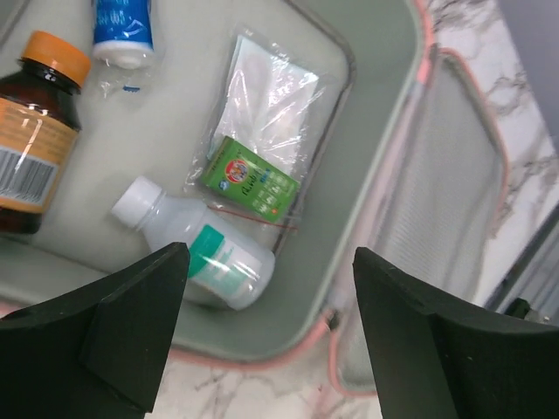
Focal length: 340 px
Prompt: Which side of the white teal-labelled bottle at pixel (x=196, y=253), right or left in the camera view, faces away from the brown orange-capped bottle at pixel (x=35, y=140)?
Response: Right.

Prompt: If you cut the picture in two and binned the half without the blue-white tube, which half, left or right, did you bin?
Response: Right.

Prompt: Would the NumPy slice img[:, :img.shape[1] // 2] include the blue-white tube?
Response: Yes.

